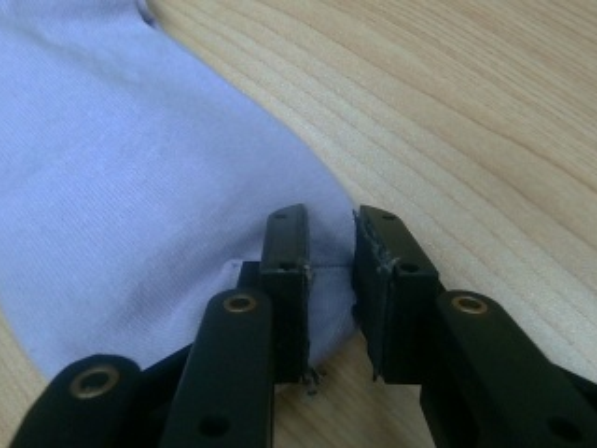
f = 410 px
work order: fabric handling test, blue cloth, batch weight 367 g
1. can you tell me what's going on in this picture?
a black two-fingered gripper is positioned over the end of a light blue piece of fabric lying on a pale wood-grain surface.
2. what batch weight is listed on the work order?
the batch weight listed is 367 g.
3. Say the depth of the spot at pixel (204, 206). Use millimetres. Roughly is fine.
The camera is 94mm from the spot at pixel (204, 206).
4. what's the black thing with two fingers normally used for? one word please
gripping
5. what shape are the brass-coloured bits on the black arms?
round, like little rings
